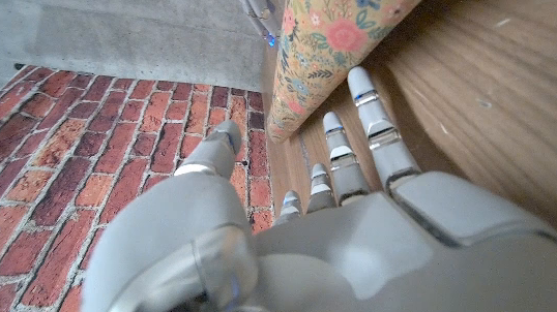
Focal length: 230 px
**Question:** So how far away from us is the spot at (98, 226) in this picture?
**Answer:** The camera is 51.5 cm from the spot at (98, 226).

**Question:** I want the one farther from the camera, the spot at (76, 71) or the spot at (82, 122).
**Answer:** The spot at (76, 71) is the farther one.

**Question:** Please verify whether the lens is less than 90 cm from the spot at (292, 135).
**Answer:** Yep.

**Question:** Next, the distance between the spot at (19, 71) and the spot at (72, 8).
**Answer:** Straight line: 27.7 cm.

